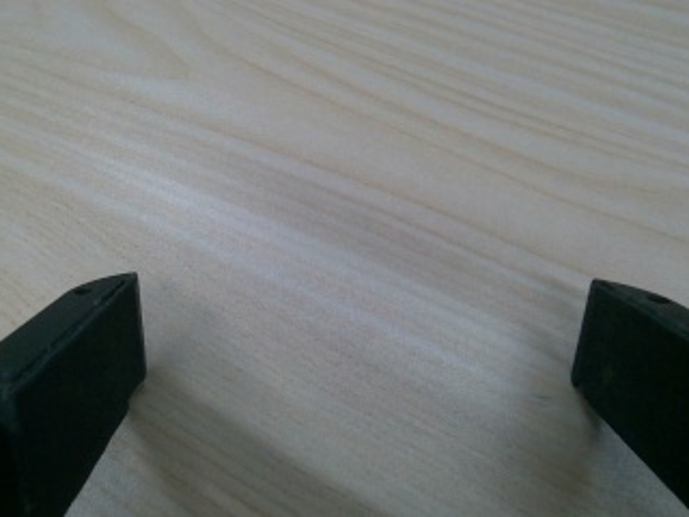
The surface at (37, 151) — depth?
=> 12.0 cm
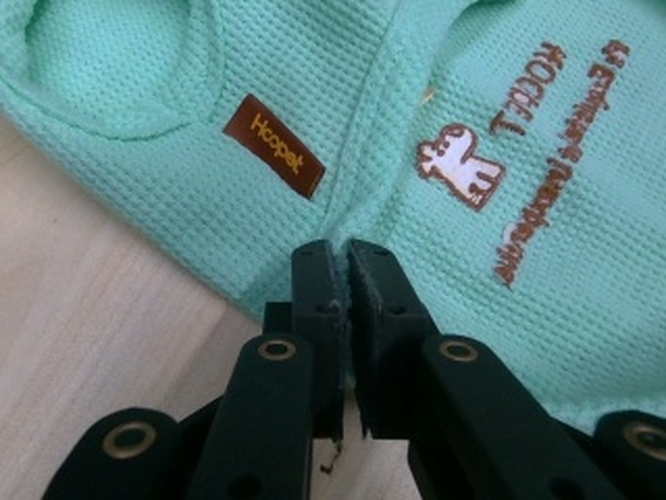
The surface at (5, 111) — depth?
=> 9.2 cm
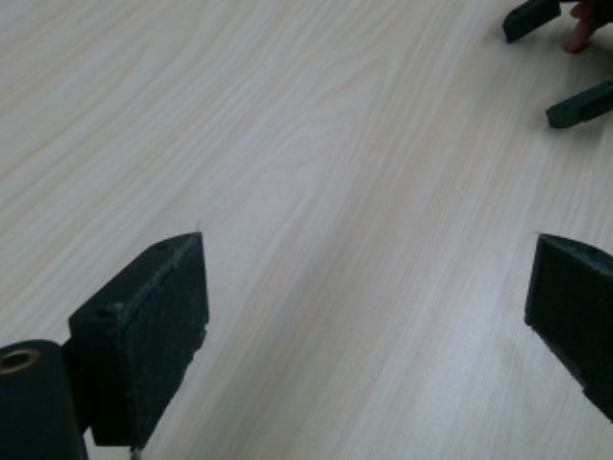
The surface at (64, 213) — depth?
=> 22.4 cm
